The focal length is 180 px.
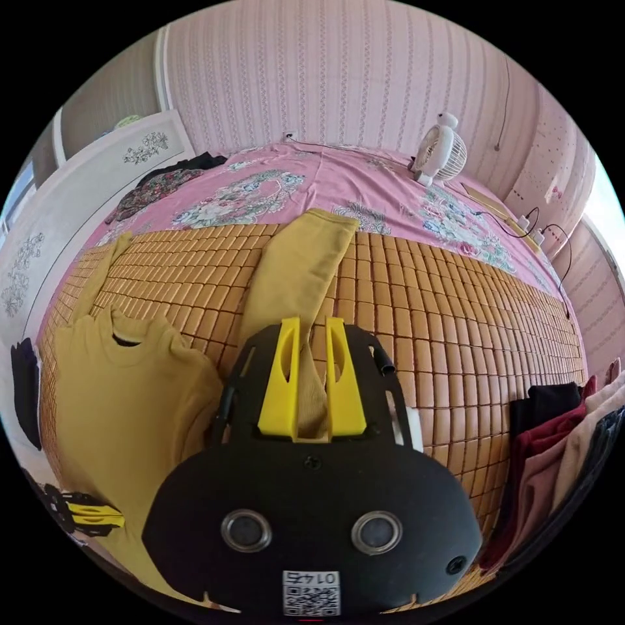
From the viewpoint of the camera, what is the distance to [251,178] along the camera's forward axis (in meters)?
0.509

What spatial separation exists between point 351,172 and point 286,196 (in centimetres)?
30.6

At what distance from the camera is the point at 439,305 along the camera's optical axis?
234 mm

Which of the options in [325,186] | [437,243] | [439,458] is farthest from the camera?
[325,186]

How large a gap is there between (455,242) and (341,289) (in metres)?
0.326

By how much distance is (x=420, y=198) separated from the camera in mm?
427

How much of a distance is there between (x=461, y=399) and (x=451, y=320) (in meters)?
0.112

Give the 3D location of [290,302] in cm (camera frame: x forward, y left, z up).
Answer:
(23.0, 2.9, 2.1)

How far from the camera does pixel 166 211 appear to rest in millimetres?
429

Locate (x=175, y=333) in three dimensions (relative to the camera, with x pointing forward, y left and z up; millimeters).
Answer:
(200, 181, -18)

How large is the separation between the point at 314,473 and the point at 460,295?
0.329 meters

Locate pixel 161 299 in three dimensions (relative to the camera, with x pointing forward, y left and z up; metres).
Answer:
(0.242, 0.255, 0.032)

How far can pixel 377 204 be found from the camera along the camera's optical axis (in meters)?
0.379

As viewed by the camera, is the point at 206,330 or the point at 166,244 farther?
the point at 166,244

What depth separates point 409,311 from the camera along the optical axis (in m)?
0.228

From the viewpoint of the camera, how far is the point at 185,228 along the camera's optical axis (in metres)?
0.355

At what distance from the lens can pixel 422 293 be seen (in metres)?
0.243

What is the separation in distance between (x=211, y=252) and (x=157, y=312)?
144 mm

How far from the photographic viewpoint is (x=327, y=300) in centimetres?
23.6

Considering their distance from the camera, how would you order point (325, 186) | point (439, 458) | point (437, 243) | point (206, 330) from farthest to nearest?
point (325, 186) → point (437, 243) → point (206, 330) → point (439, 458)

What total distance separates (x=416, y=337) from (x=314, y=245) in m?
0.210

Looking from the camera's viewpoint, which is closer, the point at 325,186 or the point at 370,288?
the point at 370,288

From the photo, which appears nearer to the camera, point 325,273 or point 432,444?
point 432,444
